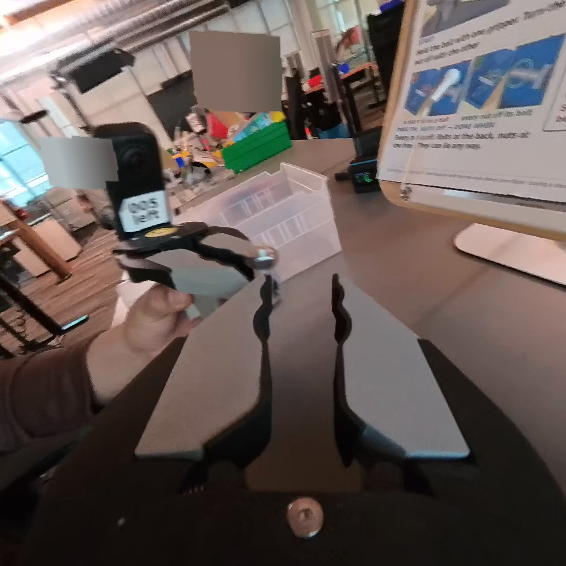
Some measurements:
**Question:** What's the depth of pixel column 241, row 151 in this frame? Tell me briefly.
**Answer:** Looks like 49.7 in.

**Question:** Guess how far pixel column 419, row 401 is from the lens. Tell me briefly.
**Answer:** Roughly 2.8 in.

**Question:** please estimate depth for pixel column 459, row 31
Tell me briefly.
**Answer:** Estimated at 9.5 in.

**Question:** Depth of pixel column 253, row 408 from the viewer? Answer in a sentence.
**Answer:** The depth is 2.8 in.

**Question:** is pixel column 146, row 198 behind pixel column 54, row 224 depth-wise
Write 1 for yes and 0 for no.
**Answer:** 0

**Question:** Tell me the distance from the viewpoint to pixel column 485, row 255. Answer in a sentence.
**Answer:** It's roughly 11.7 in from the lens.

